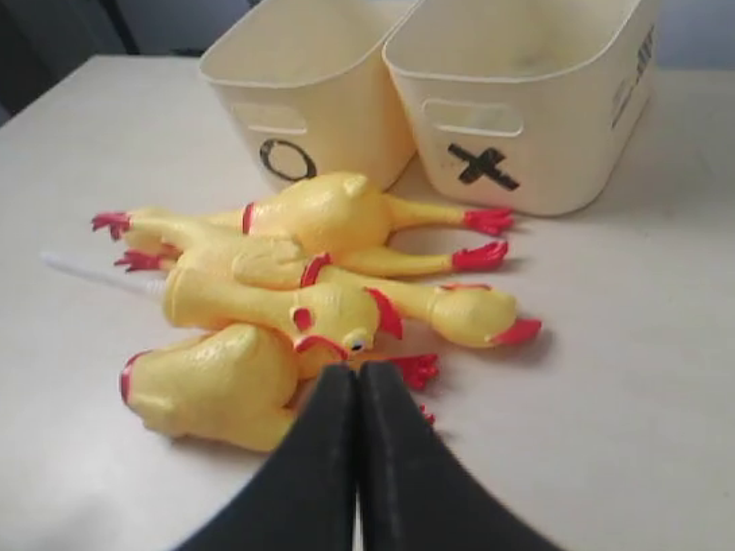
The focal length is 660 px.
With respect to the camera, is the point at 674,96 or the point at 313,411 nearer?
the point at 313,411

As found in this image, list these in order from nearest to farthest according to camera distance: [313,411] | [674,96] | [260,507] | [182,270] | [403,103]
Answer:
[260,507] → [313,411] → [182,270] → [403,103] → [674,96]

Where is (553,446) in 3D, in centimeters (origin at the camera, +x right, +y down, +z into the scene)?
(11.3, 10.3, 41.4)

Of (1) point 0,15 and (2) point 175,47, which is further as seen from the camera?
(1) point 0,15

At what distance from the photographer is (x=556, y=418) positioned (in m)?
0.426

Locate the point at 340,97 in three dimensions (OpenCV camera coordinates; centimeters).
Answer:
(-2.2, -14.4, 52.8)

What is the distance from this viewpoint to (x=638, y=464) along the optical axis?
394mm

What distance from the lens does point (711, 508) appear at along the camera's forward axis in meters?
0.369

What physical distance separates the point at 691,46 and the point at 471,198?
1.226ft

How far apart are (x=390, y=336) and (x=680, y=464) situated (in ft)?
0.676

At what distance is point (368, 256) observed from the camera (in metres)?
0.532

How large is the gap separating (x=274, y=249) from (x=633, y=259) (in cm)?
26.3

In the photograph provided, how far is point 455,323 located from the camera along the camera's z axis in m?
0.452

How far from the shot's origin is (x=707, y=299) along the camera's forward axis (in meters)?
0.453

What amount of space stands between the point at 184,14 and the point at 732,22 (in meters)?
1.112

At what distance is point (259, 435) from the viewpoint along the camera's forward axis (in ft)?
1.462

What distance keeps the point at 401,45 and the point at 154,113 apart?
443 millimetres

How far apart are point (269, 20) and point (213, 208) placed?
200 mm

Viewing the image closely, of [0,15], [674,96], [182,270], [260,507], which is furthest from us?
[0,15]

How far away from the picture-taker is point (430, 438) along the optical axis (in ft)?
0.298

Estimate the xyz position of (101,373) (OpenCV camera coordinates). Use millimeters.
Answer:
(-222, 82, 561)

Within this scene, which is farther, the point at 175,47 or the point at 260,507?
the point at 175,47

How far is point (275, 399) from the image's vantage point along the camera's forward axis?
1.471 feet
